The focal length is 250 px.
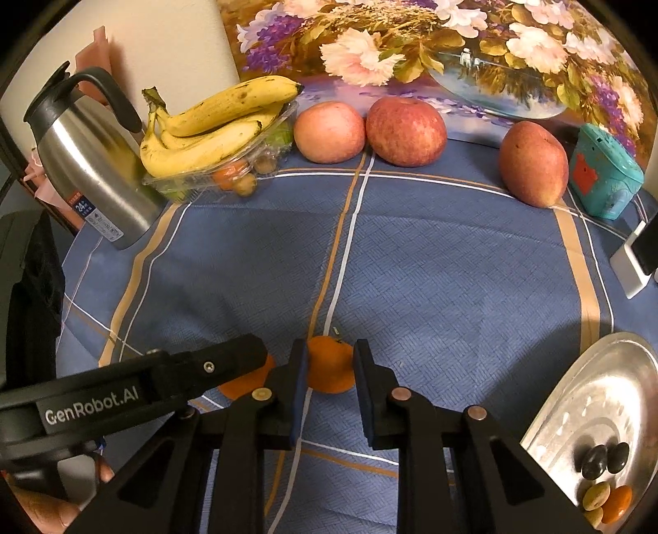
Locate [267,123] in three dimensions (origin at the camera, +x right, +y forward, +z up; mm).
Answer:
(-62, 216, 164)

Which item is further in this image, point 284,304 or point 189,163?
point 189,163

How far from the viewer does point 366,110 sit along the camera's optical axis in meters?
0.23

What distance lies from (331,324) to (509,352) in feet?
0.40

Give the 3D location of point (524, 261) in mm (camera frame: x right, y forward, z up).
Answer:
(150, 149, 16)

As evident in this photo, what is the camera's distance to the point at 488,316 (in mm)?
140

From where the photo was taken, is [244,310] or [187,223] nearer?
[244,310]

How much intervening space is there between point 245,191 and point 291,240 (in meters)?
0.08

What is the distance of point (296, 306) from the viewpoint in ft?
0.57

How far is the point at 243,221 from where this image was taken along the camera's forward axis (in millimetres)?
223

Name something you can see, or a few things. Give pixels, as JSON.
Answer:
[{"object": "clear fruit tray", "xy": [230, 172]}, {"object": "steel kettle", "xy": [92, 164]}, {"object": "large orange", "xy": [247, 379]}, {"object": "metal plate", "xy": [591, 410]}, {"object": "teal box", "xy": [602, 172]}]

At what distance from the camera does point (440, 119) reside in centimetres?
17.8

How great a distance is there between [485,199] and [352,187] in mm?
121

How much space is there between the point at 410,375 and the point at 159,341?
0.670ft

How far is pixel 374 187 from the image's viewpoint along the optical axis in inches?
8.28

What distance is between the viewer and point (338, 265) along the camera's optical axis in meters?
0.18

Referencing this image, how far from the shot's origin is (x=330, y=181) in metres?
0.23

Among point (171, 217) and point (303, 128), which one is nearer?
point (303, 128)
